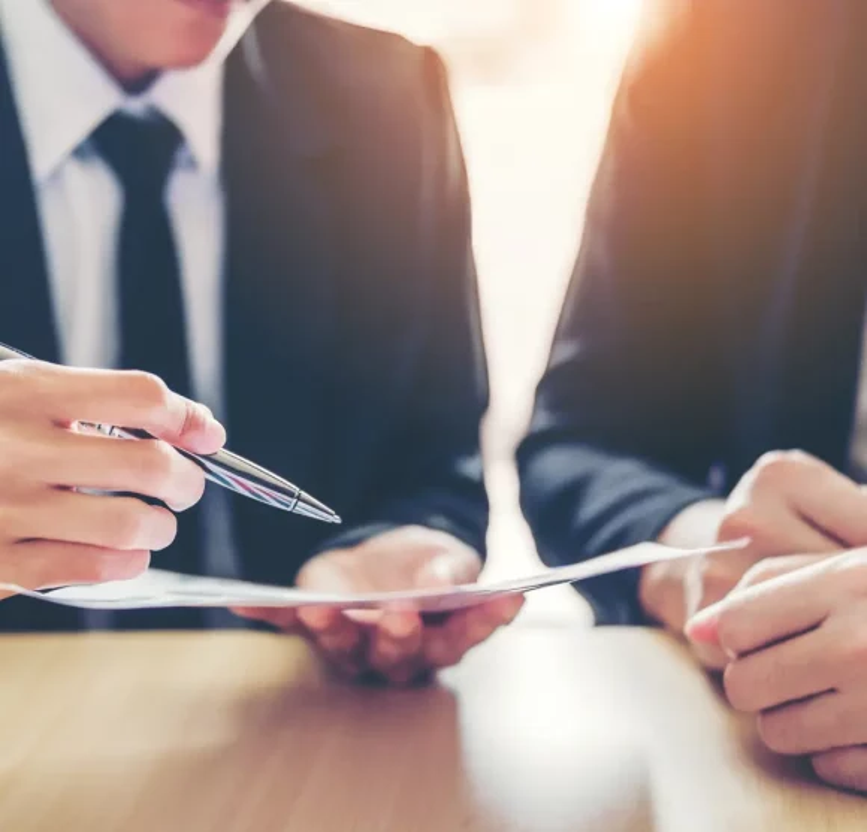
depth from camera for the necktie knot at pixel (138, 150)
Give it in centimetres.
94.1
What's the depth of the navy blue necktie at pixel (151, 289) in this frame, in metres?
0.946
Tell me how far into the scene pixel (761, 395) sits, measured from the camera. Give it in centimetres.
99.2
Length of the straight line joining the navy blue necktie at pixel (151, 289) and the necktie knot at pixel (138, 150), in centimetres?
9.2
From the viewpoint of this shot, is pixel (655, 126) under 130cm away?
Yes.
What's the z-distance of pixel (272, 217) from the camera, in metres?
0.971
